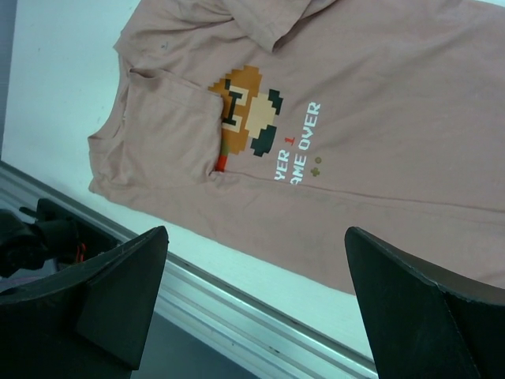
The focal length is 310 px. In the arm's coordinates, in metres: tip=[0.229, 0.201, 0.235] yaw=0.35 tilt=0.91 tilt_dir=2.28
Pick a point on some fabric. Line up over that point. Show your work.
Fabric: at (271, 126)
Spot straight below the gripper: (340, 202)
Error right in the picture ≈ -0.082 m
Error up in the picture ≈ 0.090 m
Picture right, in the arm's axes = (cos(yaw), sin(yaw)) = (cos(0.35), sin(0.35)) = (0.939, 0.343)
Picture up, in the arm's axes = (-sin(yaw), cos(yaw)) = (-0.343, 0.939)
Move = error right × picture right + error up × picture up = -0.082 × (0.939, 0.343) + 0.090 × (-0.343, 0.939) = (-0.108, 0.056) m
New position = tip + move = (0.229, 0.201) + (-0.108, 0.056) = (0.121, 0.257) m
Distance to move = √((-0.108)² + 0.056²) = 0.122 m
Lined up before the move (within 0.02 m)? 0.122 ≥ 0.02, so no
